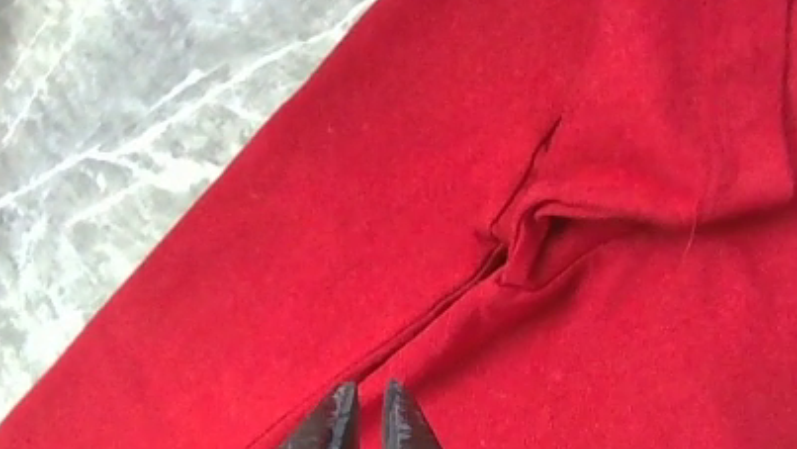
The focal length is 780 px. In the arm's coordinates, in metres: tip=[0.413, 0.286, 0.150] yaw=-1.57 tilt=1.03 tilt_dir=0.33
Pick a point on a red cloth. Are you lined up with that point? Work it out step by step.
Red cloth: pixel (647, 180)
Where the gripper would land if lowered vertically: (562, 384)
Gap right in the image: about 0.030 m
Gap up in the image: about 0.063 m
Image right, in the arm's axes = (cos(yaw), sin(yaw)) = (cos(-1.57), sin(-1.57)) = (0.001, -1.000)
Image up, in the arm's axes = (-sin(yaw), cos(yaw)) = (1.000, 0.001)
Move = gap right * image right + gap up * image up = 0.030 * (0.001, -1.000) + 0.063 * (1.000, 0.001) = (0.063, -0.030) m
Goal = tip + move = (0.413, 0.286) + (0.063, -0.030) = (0.476, 0.256) m
Distance to move = sqrt(0.063^2 + (-0.030)^2) = 0.070 m
Lined up (within 0.02 m)? 0.070 >= 0.02, so no
